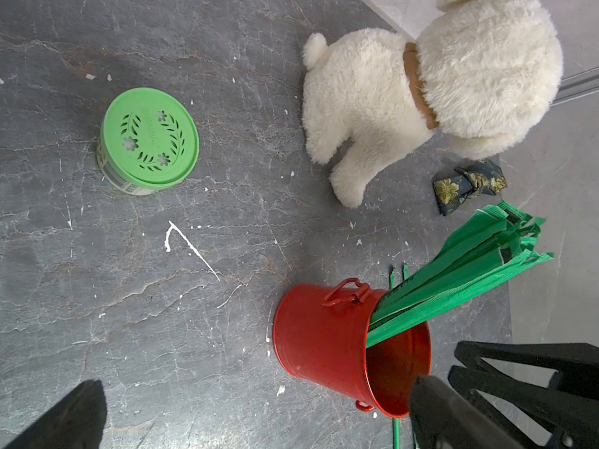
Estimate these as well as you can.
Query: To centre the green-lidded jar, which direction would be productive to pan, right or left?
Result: left
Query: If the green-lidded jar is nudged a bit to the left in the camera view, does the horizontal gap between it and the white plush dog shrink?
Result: no
